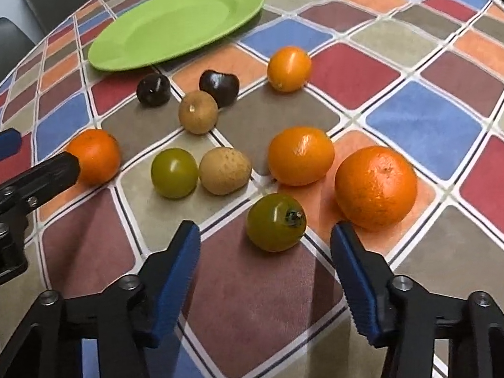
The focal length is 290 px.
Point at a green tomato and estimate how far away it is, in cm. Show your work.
Pixel: (172, 168)
Opposite edges: (174, 148), (174, 198)
Apparent span = 198 - 148 = 50 px
Actual span ≈ 2.8 cm
Depth = focal length × actual span / apparent span = 290 × 2.8 / 50 = 16.2 cm
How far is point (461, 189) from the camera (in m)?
0.138
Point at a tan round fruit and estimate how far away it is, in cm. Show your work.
Pixel: (199, 111)
Opposite edges: (191, 133), (204, 92)
Apparent span = √((204 - 191)² + (133 - 92)²) = 43 px
Actual span ≈ 2.8 cm
Depth = focal length × actual span / apparent span = 290 × 2.8 / 43 = 18.9 cm
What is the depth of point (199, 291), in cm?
12.6
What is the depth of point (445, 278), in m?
0.110
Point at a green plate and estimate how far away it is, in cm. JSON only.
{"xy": [170, 26], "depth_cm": 31.8}
